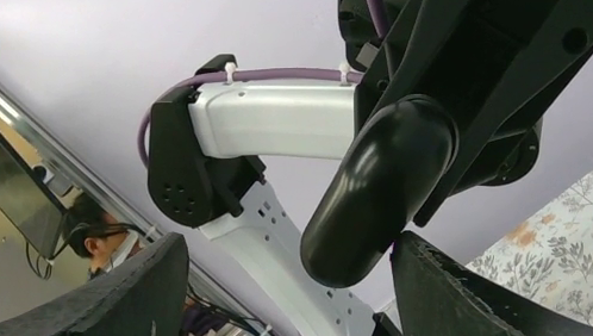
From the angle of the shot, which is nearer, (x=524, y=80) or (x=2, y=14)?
(x=524, y=80)

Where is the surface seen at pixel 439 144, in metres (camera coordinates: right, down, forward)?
(0.038, -0.006, 0.136)

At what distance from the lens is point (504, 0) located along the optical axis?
6.95 inches

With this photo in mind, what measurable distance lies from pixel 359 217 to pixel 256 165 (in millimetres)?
332

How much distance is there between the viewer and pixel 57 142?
86.4 cm

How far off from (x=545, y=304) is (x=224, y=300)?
1.780 ft

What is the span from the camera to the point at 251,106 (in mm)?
371

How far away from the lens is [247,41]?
760mm

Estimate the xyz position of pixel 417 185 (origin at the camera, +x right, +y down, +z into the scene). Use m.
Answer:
(0.031, 0.005, 0.133)

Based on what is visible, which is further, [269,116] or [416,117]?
[269,116]

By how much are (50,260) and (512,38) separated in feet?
3.161

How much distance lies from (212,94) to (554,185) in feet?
1.919

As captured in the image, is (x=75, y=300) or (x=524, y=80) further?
(x=524, y=80)

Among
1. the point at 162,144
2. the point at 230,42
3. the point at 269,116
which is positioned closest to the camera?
the point at 269,116

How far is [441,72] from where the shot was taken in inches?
7.04

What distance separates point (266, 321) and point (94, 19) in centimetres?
58.3

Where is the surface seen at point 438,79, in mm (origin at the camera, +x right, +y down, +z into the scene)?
(49, -31, 179)

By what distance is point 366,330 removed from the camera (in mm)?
507

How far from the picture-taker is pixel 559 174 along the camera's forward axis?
75.3 centimetres

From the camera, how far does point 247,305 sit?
0.927m

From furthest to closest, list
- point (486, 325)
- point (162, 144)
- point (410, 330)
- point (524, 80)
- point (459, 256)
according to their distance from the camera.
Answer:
point (459, 256) → point (162, 144) → point (524, 80) → point (410, 330) → point (486, 325)

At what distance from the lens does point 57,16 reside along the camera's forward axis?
2.610 feet

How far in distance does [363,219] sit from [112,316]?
0.232 feet
